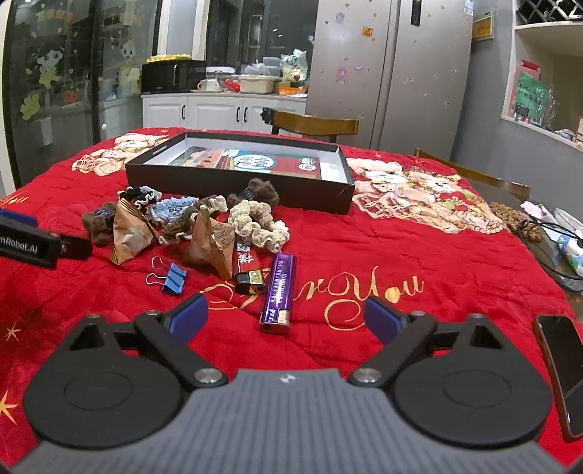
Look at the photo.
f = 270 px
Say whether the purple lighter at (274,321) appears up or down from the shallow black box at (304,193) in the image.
down
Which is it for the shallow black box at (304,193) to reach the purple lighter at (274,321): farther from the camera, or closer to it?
closer
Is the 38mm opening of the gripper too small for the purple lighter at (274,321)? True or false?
false
